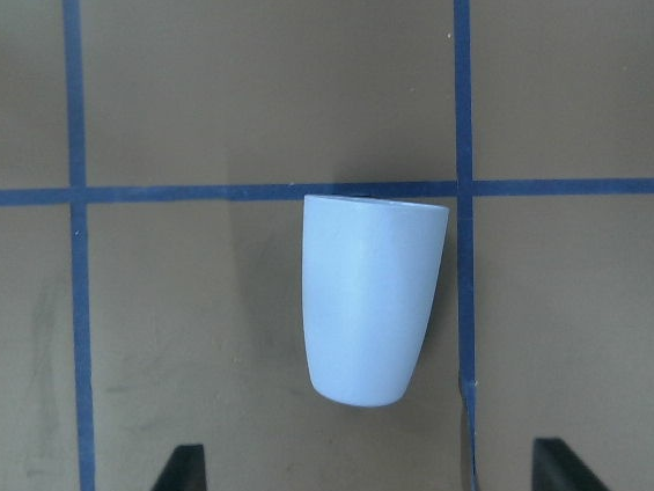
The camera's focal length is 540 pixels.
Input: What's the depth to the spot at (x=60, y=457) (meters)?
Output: Somewhere near 0.329 m.
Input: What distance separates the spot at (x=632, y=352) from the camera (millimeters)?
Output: Looks like 342 mm.
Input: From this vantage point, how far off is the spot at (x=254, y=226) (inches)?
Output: Its depth is about 13.1 in.
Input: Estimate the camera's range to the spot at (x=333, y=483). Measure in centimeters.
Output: I'd say 33.6 cm.
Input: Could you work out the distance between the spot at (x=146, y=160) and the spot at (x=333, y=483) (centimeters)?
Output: Best guess: 23.3 cm.
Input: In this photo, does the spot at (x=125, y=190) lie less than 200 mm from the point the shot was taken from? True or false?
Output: false
